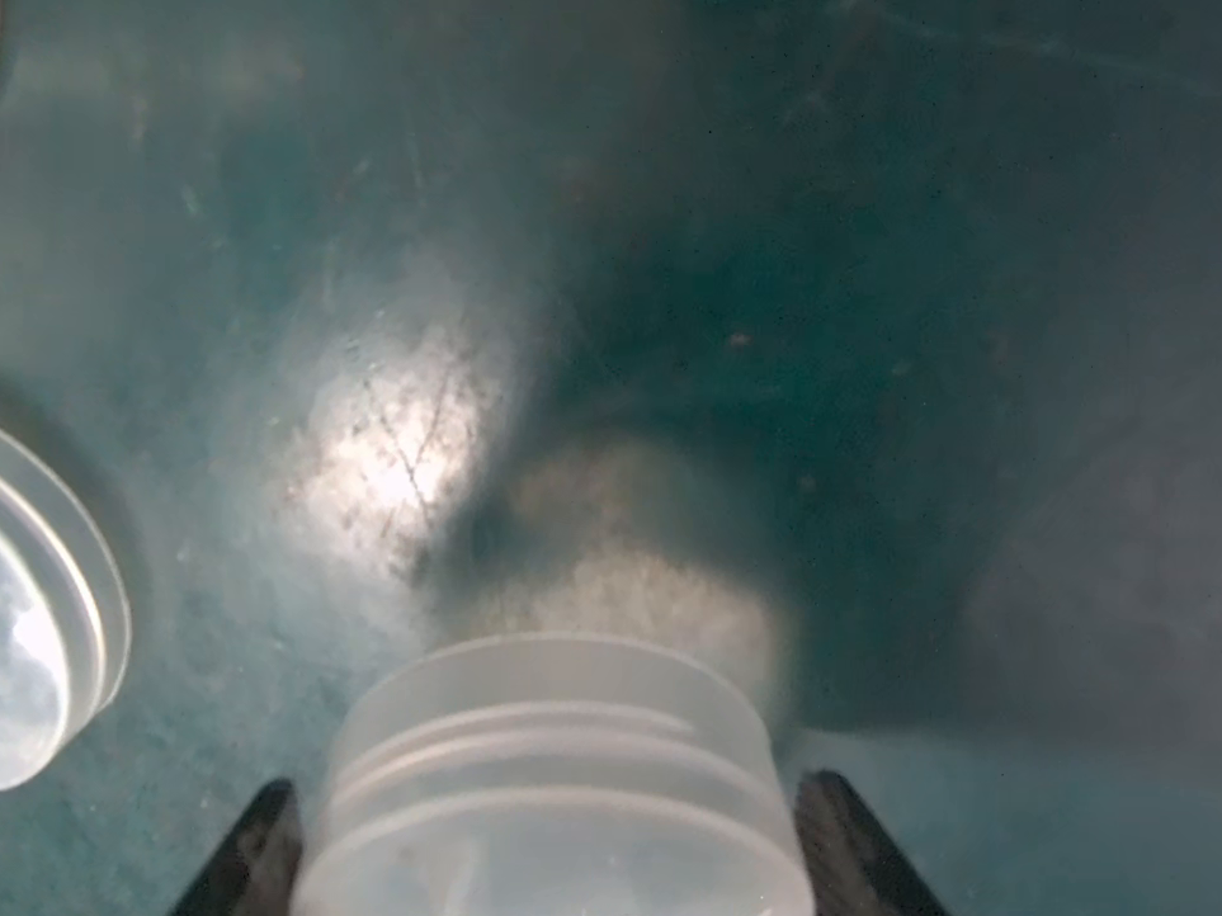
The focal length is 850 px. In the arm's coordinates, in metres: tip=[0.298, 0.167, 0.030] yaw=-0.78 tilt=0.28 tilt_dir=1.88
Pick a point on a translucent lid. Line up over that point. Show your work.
Translucent lid: at (553, 870)
Going straight down, the gripper lands at: (546, 831)
Gap right in the picture ≈ 0.004 m
Gap up in the picture ≈ 0.013 m, ignoring height (the point only appears below the landing spot because of the viewpoint)
Picture right, in the arm's axes = (cos(yaw), sin(yaw)) = (cos(-0.78), sin(-0.78)) = (0.711, -0.703)
Picture up, in the arm's axes = (-sin(yaw), cos(yaw)) = (0.703, 0.711)
Move = gap right × picture right + gap up × picture up = 0.004 × (0.711, -0.703) + 0.013 × (0.703, 0.711) = (0.012, 0.006) m
Target = tip + move = (0.298, 0.167) + (0.012, 0.006) = (0.310, 0.173) m
Distance to move = √(0.012² + 0.006²) = 0.013 m
Lined up before moving (within 0.02 m)? 0.013 < 0.02, so yes
